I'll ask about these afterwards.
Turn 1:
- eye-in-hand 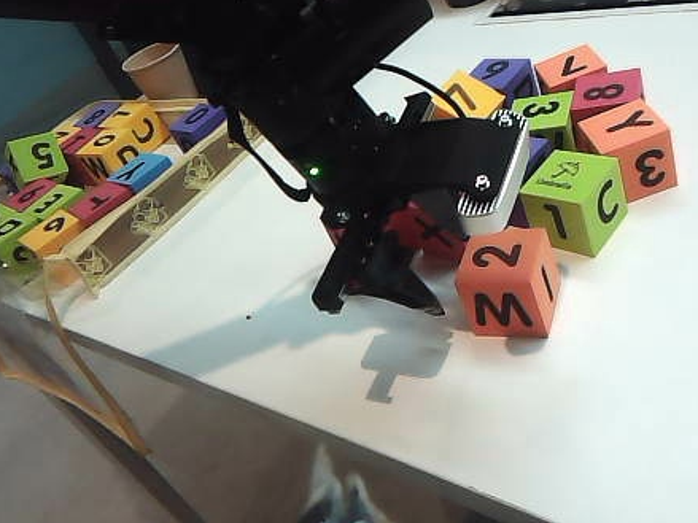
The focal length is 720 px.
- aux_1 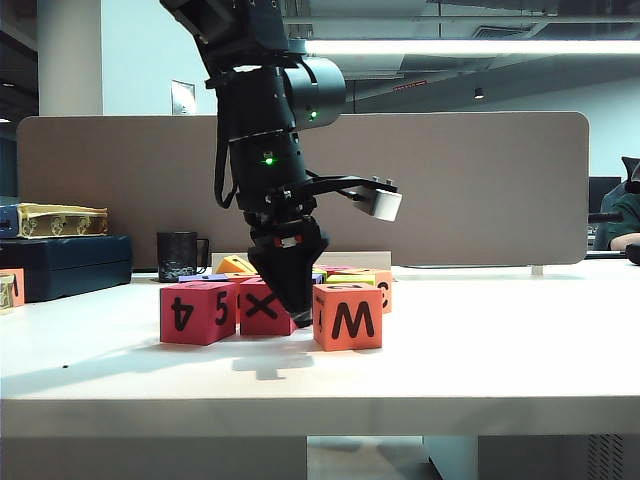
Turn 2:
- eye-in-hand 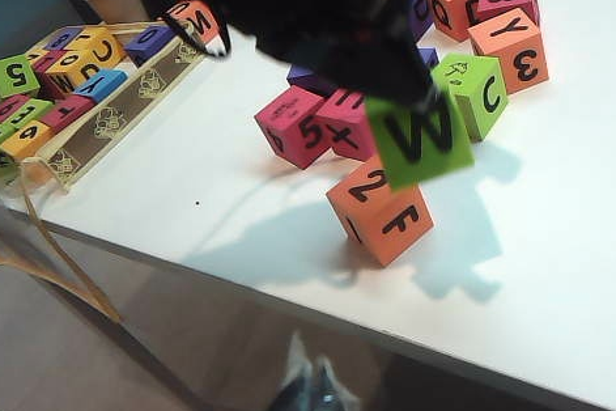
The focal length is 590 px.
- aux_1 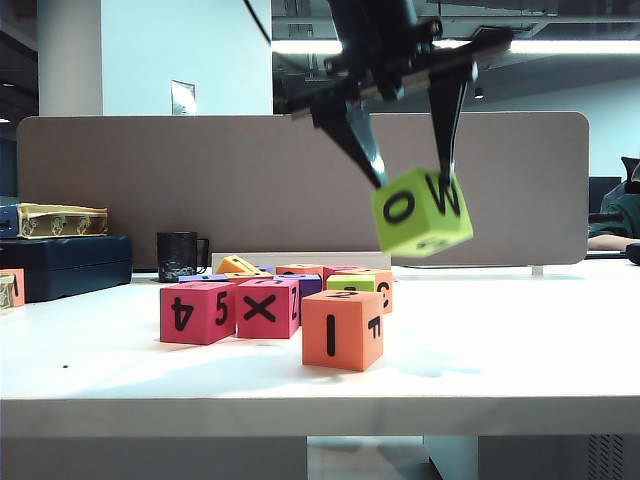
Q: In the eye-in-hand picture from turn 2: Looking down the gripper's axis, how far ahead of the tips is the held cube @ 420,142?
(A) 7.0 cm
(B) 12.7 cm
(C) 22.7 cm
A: C
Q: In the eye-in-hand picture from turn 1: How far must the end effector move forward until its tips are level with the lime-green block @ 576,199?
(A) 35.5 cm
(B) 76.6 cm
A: A
